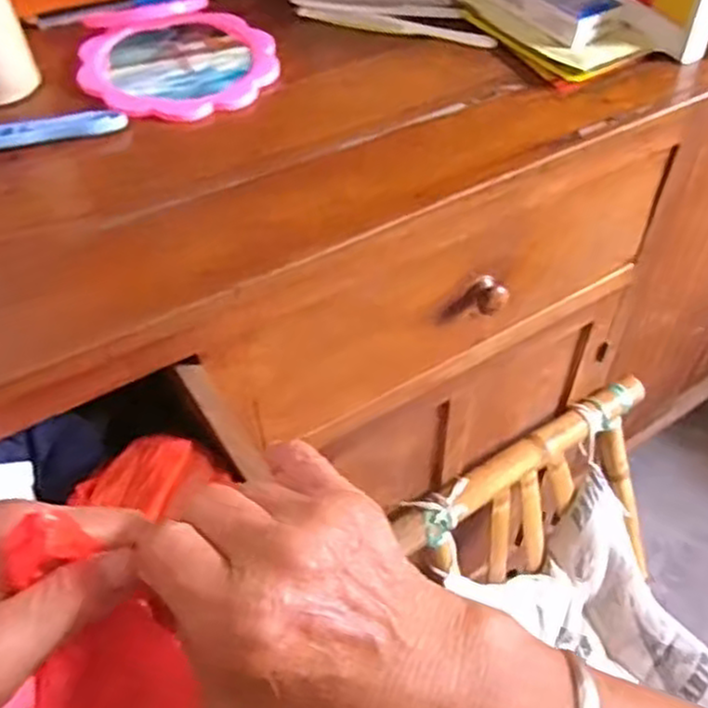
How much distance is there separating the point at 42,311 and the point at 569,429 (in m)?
0.661

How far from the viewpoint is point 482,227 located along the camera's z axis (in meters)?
0.572

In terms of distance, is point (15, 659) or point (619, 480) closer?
point (15, 659)

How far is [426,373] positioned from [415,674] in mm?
454

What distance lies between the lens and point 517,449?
892 mm

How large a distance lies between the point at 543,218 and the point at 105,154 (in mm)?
344

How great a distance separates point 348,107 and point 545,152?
163mm

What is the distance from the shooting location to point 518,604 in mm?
982

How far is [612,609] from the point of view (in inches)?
40.57

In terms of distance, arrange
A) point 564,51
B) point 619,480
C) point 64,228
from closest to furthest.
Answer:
point 64,228, point 564,51, point 619,480

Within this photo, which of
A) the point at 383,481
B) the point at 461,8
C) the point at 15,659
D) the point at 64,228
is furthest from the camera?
the point at 383,481

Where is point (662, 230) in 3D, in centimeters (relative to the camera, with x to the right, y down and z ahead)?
(36.2, -14.3, 81.4)

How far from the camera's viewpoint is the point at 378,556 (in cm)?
26.7

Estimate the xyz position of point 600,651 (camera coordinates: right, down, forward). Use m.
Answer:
(0.370, 0.444, 1.052)

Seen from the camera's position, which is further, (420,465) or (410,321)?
(420,465)

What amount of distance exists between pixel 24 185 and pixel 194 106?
0.444ft

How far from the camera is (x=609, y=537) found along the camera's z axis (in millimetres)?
996

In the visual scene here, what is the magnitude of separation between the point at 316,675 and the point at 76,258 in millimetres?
340

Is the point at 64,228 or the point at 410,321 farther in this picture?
the point at 410,321

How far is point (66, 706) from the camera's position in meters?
0.284

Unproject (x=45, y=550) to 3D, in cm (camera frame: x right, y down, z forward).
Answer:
(-9.4, 6.1, 24.4)

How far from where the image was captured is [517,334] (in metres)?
0.732

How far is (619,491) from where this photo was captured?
38.71 inches
